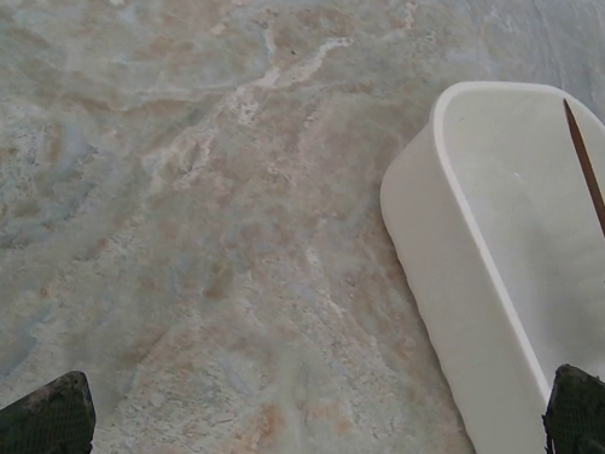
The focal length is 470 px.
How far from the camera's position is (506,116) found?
0.283m

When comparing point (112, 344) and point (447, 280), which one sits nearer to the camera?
point (112, 344)

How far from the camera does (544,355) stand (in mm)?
279

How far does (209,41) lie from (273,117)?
0.055 m

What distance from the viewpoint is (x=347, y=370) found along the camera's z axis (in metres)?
0.220

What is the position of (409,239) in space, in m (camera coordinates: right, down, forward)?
(0.054, 0.006, 0.238)

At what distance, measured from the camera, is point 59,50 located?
0.722 feet

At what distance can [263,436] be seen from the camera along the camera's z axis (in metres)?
0.192

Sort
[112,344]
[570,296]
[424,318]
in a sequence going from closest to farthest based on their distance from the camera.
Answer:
[112,344] → [424,318] → [570,296]

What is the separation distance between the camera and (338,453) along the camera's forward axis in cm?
20.2

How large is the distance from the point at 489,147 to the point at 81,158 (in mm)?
245

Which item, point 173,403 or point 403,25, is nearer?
point 173,403

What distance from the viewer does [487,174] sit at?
12.65 inches

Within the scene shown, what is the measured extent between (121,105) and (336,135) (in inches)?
4.65

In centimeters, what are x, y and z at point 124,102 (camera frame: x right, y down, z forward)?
(-8.4, -5.9, 22.5)

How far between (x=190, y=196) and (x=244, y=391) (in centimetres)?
9.0

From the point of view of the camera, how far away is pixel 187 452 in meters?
0.177
